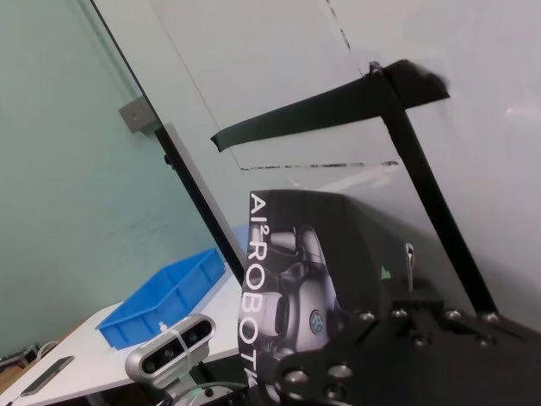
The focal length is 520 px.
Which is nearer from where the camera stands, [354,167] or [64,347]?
[354,167]

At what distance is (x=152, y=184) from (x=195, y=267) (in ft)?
1.166

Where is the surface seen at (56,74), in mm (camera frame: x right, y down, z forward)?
(-666, -399, 1651)

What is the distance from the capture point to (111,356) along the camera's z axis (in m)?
1.422

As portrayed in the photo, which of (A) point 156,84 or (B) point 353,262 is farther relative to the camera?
(A) point 156,84

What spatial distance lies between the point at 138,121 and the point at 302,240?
55.71 inches

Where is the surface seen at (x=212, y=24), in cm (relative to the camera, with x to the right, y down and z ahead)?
(-3.6, -10.9, 32.4)

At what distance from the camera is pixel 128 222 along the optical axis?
1.790 meters

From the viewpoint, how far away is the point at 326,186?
0.293 meters

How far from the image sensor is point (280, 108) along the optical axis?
29.0 centimetres

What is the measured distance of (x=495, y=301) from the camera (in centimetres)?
19.8

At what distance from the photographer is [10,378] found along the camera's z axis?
2045 millimetres

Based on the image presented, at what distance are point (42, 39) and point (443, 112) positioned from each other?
1701 mm

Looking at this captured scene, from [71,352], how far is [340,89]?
1.670 meters

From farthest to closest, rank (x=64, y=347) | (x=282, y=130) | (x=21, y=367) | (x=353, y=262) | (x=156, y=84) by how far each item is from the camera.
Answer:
(x=21, y=367) > (x=64, y=347) > (x=156, y=84) > (x=282, y=130) > (x=353, y=262)

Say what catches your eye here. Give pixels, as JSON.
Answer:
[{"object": "blue tray", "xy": [166, 293]}, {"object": "poster", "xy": [295, 281]}]

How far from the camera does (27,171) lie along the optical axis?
1.846 meters

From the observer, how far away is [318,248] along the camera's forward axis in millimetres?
248
